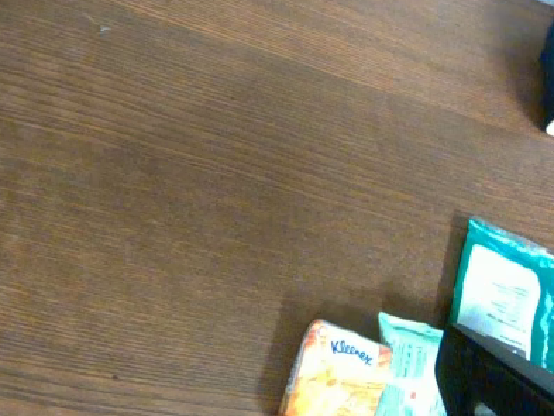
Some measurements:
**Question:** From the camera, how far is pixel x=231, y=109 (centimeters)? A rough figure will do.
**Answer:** 33 centimeters from the camera.

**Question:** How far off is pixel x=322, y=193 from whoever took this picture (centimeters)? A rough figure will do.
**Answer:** Maybe 35 centimeters.

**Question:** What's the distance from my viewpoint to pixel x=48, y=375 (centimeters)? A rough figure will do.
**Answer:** Estimated at 26 centimeters.

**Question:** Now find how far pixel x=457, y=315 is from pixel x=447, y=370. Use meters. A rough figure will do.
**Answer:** 0.28 meters

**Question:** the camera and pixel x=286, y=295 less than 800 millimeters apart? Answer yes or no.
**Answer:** yes

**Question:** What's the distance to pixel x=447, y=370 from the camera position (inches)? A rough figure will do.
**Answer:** Close to 4 inches.

